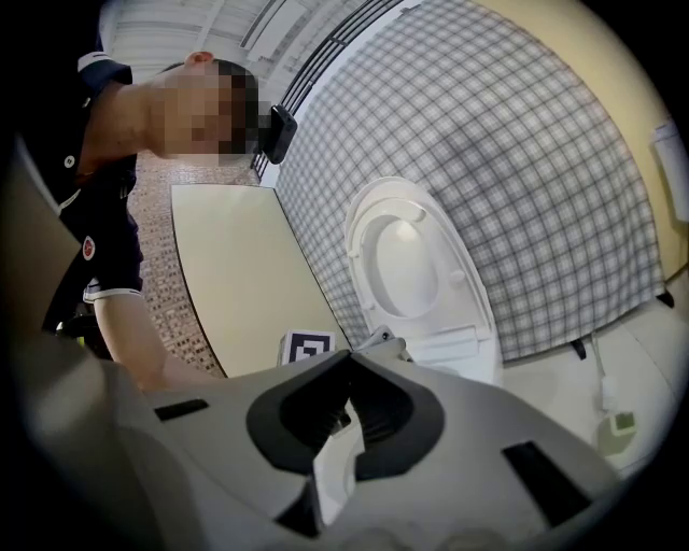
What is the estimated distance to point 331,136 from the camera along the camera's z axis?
72.0cm

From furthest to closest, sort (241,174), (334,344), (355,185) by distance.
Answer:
(241,174) → (355,185) → (334,344)

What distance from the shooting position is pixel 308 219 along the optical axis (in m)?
1.112

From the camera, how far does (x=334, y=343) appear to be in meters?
0.201

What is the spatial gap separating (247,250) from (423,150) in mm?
1143

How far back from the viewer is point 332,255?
3.475ft

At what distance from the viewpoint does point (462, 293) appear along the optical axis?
350mm

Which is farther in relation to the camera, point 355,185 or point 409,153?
point 355,185

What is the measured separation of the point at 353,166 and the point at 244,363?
121.4 centimetres

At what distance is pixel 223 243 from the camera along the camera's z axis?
0.911m

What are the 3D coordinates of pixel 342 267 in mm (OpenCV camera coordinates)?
(-13, -49, 1017)

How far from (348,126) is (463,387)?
972mm

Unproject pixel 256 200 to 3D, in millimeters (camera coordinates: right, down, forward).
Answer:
(-725, -614, 1176)

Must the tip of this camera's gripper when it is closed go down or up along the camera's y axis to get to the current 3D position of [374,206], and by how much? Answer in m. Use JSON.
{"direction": "up", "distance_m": 0.268}

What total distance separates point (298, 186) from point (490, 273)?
1.228m

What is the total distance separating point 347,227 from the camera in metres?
0.599

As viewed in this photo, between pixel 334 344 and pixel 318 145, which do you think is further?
pixel 318 145

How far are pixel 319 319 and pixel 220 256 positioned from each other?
32.21 inches

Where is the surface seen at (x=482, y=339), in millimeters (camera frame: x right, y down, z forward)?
(334, 156, 310)

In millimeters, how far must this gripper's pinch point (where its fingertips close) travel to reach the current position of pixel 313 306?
1164

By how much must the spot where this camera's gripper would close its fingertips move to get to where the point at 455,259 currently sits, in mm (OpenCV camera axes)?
(272, -90, 238)

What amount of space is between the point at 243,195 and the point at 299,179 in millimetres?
498

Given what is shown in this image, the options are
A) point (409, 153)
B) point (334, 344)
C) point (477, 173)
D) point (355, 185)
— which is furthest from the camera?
point (355, 185)

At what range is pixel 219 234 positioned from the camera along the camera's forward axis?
90.2 cm

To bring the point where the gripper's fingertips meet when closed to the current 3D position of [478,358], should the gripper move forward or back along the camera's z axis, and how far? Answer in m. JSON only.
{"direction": "forward", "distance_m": 0.175}

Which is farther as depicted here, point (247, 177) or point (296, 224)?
point (247, 177)

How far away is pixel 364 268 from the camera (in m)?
0.541
